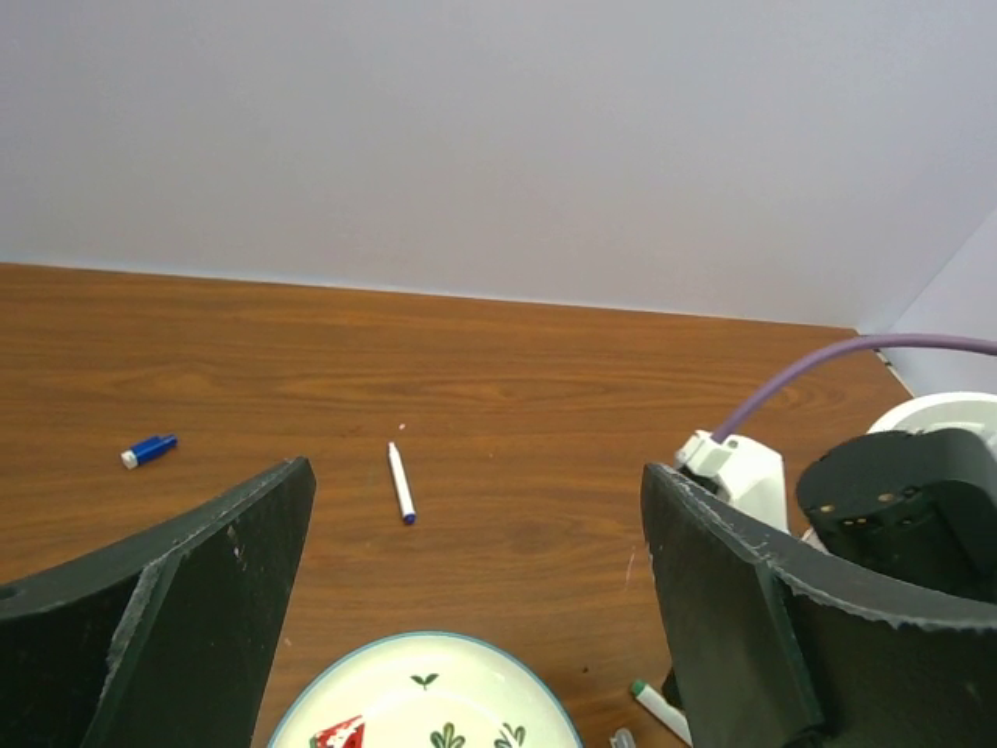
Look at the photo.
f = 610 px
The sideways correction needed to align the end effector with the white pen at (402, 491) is eight centimetres to the left.
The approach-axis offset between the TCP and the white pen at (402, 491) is nineteen centimetres.
